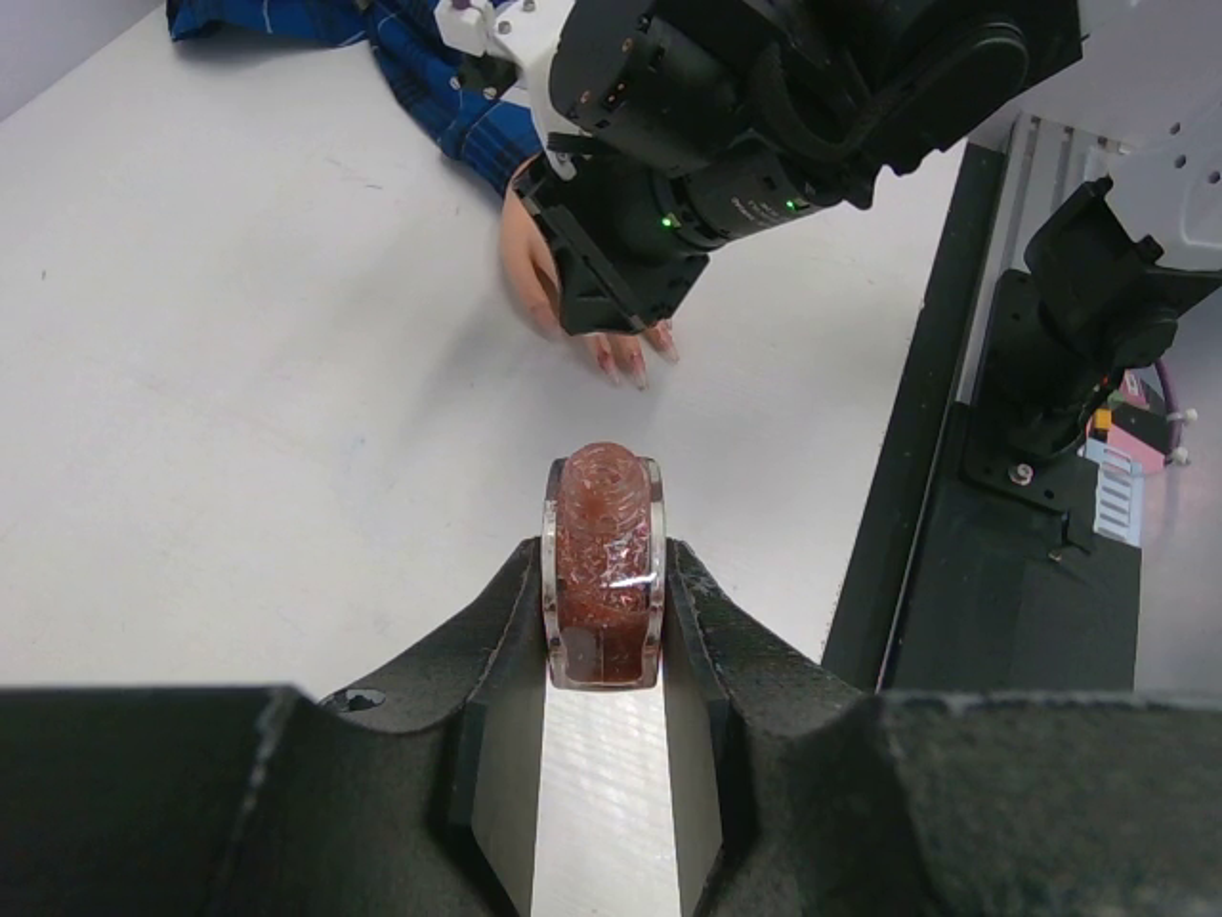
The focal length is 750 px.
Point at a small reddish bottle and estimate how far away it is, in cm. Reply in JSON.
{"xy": [604, 524], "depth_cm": 12.7}
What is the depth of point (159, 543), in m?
0.419
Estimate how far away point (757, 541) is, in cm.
44.9
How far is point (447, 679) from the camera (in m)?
0.082
